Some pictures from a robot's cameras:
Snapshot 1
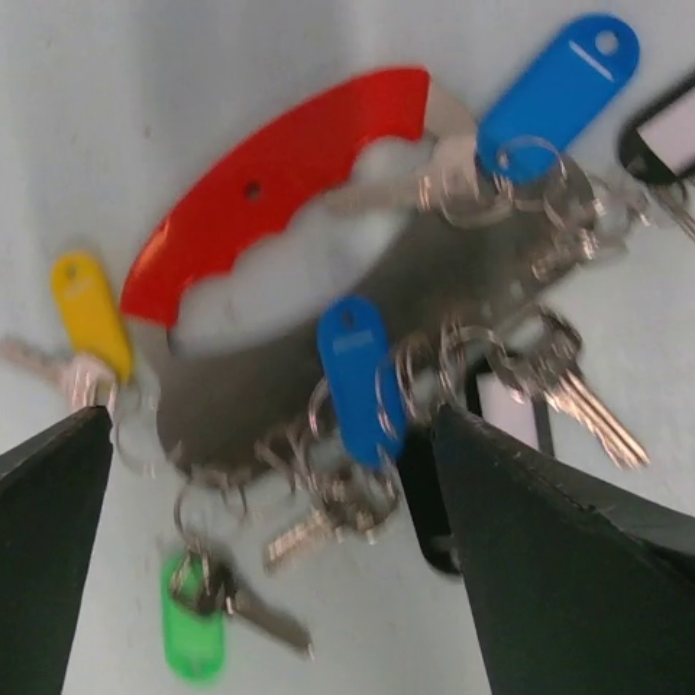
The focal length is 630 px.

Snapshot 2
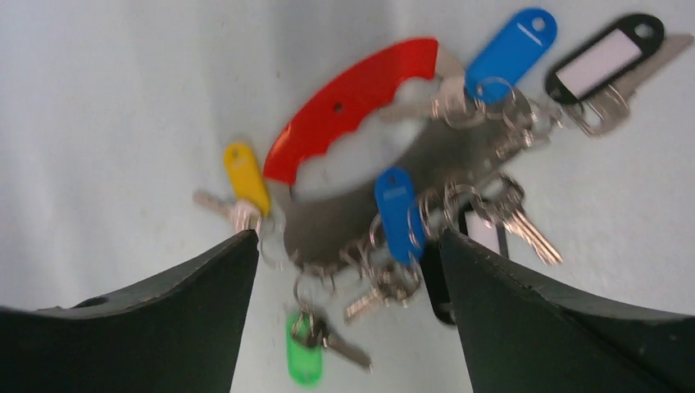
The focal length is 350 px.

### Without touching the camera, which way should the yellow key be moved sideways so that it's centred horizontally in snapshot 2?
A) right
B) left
A

